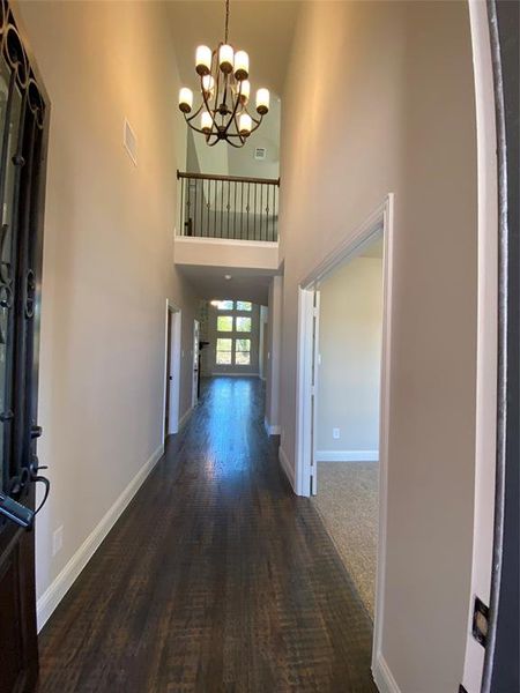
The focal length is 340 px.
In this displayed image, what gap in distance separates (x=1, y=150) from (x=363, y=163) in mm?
1686

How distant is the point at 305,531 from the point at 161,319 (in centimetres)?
308

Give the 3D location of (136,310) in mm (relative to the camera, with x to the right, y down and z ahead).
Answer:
(-1272, -376, 3535)

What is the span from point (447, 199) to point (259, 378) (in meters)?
15.0

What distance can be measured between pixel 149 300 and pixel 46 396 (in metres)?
2.30

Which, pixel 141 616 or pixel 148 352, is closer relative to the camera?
pixel 141 616

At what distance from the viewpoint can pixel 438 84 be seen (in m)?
1.23

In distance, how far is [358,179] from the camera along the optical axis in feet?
6.55

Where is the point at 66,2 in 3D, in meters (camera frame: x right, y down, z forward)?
(-1.10, -1.96, 1.95)

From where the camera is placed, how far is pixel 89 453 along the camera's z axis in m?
2.44

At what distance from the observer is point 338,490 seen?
143 inches

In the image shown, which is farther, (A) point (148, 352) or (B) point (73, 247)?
(A) point (148, 352)

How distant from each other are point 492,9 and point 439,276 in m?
0.87

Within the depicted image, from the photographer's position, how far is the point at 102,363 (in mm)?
2652

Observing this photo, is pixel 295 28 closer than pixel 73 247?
No

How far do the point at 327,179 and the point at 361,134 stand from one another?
28.4 inches

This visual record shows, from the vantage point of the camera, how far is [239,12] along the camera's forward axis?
4.31 metres

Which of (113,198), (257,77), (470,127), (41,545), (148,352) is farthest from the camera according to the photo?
(257,77)

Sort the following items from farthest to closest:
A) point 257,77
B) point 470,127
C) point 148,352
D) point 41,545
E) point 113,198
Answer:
point 257,77 > point 148,352 > point 113,198 > point 41,545 > point 470,127

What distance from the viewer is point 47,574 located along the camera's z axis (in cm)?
189

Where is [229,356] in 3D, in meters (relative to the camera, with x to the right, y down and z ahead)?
(-1.51, 0.48, 16.88)

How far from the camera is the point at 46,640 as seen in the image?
5.67 ft

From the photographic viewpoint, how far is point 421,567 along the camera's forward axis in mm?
1305
